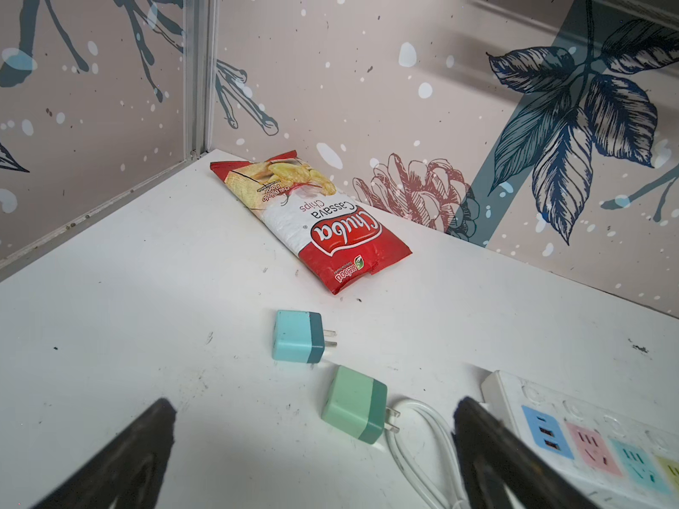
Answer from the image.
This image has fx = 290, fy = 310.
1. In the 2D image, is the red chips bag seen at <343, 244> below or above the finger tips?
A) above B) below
A) above
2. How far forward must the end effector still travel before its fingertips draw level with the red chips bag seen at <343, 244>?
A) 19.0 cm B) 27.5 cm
B) 27.5 cm
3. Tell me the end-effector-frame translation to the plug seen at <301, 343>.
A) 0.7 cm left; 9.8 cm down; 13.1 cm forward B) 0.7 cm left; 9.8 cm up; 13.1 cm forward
A) 0.7 cm left; 9.8 cm down; 13.1 cm forward
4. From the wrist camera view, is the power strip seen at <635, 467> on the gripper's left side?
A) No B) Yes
A) No
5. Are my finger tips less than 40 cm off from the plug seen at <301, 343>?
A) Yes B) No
A) Yes
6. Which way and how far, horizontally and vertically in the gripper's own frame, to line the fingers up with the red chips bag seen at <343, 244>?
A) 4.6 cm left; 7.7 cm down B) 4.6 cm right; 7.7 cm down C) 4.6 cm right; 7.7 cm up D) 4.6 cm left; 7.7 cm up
B) 4.6 cm right; 7.7 cm down
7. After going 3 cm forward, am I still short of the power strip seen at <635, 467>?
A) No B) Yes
B) Yes
